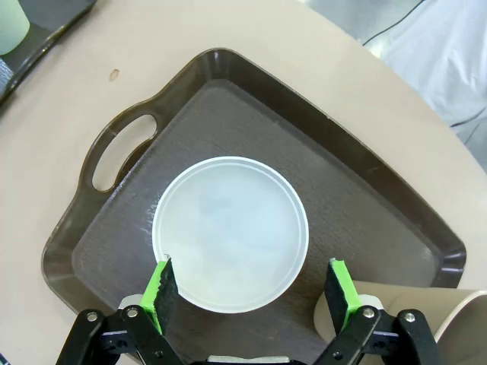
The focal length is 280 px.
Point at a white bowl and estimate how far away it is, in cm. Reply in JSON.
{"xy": [230, 232], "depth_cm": 22.7}
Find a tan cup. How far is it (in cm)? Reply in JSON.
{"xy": [456, 327], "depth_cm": 13.5}
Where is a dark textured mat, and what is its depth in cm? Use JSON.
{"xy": [335, 191], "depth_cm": 26.4}
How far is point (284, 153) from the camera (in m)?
0.263
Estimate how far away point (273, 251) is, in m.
0.220
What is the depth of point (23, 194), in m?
0.223
